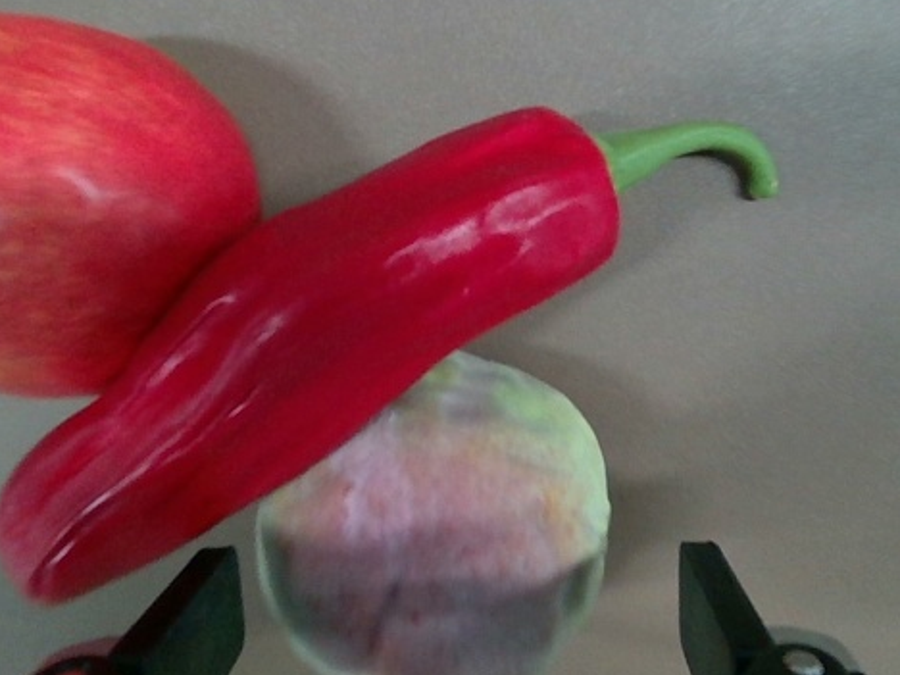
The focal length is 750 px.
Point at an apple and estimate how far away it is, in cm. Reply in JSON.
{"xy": [72, 175], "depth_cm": 11.9}
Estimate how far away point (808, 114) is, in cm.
17.2
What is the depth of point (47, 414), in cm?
20.5
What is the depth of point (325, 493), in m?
0.154
